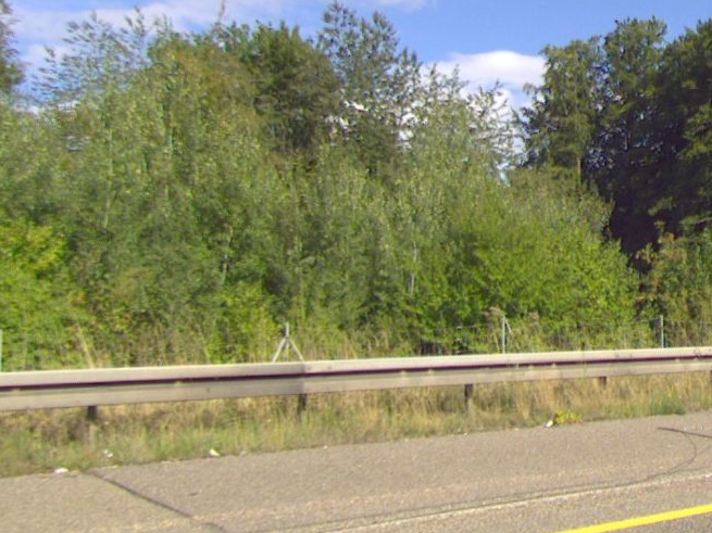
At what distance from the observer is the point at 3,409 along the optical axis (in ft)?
31.3

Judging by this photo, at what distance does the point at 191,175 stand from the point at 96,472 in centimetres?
2032

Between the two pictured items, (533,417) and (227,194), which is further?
(227,194)

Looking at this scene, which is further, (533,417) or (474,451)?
(533,417)

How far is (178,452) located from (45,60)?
55.1 meters

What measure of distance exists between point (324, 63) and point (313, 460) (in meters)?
47.6

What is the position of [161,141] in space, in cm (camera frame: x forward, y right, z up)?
(2907, -475, 306)

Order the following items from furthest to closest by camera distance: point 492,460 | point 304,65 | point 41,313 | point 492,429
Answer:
1. point 304,65
2. point 41,313
3. point 492,429
4. point 492,460

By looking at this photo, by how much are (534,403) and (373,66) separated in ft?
147

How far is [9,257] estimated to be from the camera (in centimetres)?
2013

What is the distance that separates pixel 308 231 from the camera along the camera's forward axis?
27.6m

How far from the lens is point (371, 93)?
57.1 m

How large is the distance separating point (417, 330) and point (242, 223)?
7342 mm

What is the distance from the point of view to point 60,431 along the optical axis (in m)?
10.4

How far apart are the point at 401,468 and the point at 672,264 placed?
25579mm

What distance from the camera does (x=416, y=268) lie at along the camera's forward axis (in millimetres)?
26646

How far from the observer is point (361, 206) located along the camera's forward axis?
29.0 m

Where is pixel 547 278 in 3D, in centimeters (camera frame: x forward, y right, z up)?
(2284, 411, -24)

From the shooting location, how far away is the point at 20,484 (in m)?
8.50

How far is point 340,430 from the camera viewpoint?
10.5 metres

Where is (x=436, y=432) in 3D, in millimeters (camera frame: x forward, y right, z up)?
(10901, 824, -1613)

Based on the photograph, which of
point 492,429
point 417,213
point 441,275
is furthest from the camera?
point 417,213

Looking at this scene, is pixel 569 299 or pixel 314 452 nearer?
pixel 314 452
